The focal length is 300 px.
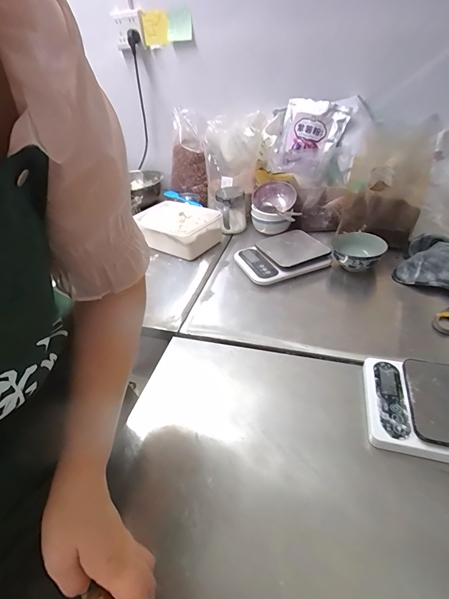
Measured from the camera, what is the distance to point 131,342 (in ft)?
1.085

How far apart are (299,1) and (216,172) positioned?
1.295ft

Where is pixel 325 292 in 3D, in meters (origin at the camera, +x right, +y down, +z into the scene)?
(0.214, -0.014, 0.637)

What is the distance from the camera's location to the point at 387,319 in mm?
555

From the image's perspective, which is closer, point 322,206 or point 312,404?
point 312,404

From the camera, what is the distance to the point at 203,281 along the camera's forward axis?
71.1 cm

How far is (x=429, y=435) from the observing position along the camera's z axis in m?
0.351

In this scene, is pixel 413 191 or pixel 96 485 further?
pixel 413 191

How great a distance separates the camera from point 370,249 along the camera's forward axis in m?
0.657

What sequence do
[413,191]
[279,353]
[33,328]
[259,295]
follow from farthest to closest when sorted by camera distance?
1. [413,191]
2. [259,295]
3. [279,353]
4. [33,328]

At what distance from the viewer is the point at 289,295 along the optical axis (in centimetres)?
63.0

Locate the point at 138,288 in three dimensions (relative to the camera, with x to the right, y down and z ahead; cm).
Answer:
(-9.8, -1.2, 34.0)

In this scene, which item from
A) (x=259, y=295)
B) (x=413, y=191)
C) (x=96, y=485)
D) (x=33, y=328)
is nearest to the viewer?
(x=33, y=328)

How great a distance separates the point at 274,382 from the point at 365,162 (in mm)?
506

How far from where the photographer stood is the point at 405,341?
1.640ft

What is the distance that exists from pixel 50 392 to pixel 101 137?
23.9 cm

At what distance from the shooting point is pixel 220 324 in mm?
572

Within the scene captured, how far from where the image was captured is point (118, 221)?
0.270m

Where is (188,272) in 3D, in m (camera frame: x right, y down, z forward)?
(-0.089, -0.066, 0.736)

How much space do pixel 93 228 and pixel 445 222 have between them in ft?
2.414

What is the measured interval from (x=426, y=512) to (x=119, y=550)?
31.4 centimetres

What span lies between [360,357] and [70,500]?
0.422m

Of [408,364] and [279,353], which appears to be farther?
[279,353]
